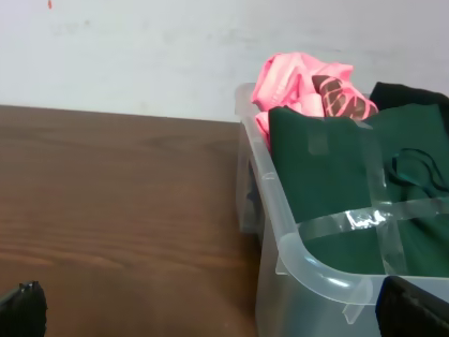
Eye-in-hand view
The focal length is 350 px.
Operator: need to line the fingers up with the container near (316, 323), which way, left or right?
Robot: Right.
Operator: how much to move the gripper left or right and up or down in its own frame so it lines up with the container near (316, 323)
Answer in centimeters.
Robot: Right: 5.8 cm, down: 7.4 cm.
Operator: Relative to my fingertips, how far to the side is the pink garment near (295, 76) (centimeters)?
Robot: Right: 8.6 cm.
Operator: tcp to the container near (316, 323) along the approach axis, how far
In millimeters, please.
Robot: Roughly 54 mm.
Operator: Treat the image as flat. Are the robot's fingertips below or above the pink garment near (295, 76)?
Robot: Below.
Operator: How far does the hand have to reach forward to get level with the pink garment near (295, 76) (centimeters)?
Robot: Roughly 26.1 cm.
